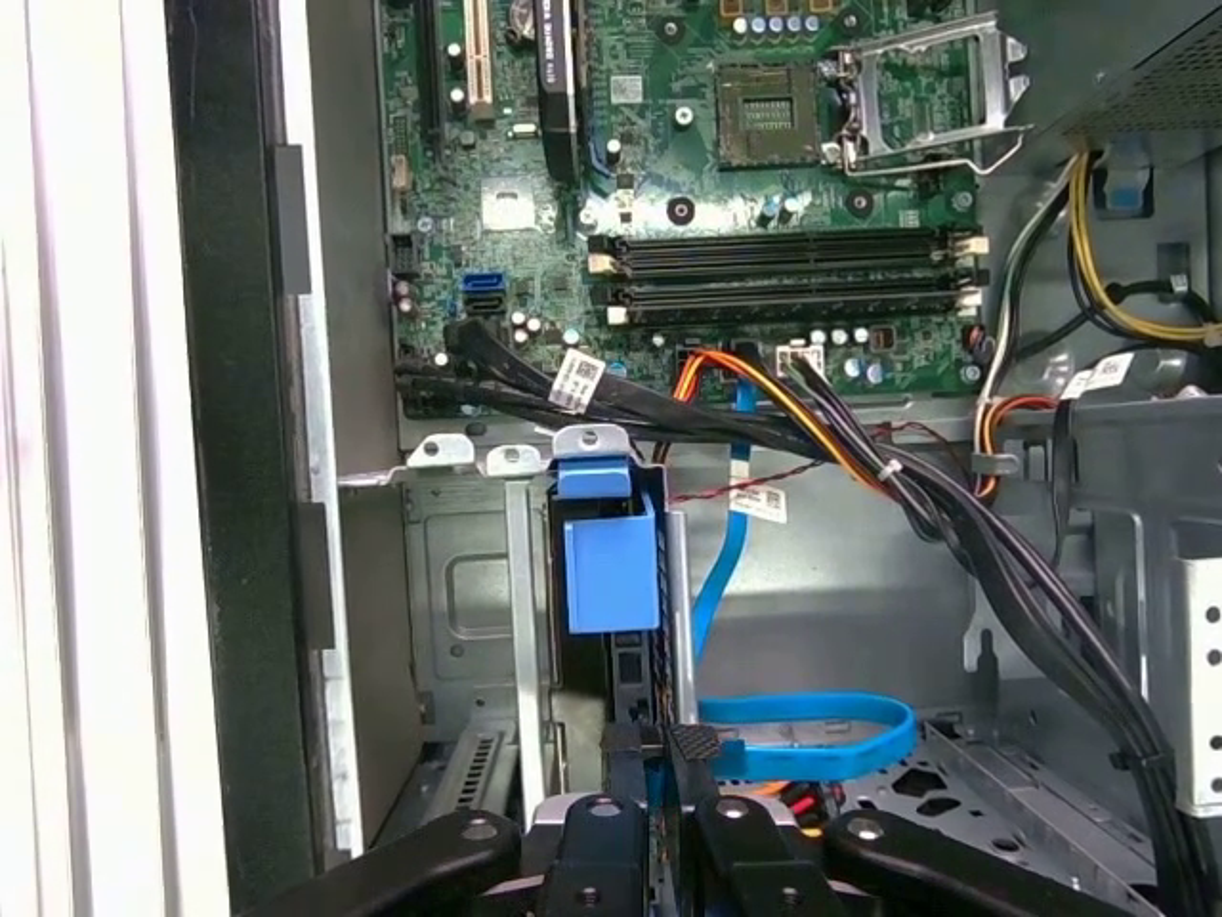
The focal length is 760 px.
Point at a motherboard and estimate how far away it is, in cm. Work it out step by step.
Pixel: (621, 186)
Opposite edges: (388, 198), (974, 198)
Size in the image = 974 − 388 = 586 px
True size ≈ 24.5 cm
Distance from the camera = focal length × true size / size in the image = 760 × 24.5 / 586 = 31.8 cm
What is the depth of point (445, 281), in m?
0.312
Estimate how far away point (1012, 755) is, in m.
0.309
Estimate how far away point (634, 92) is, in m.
0.314
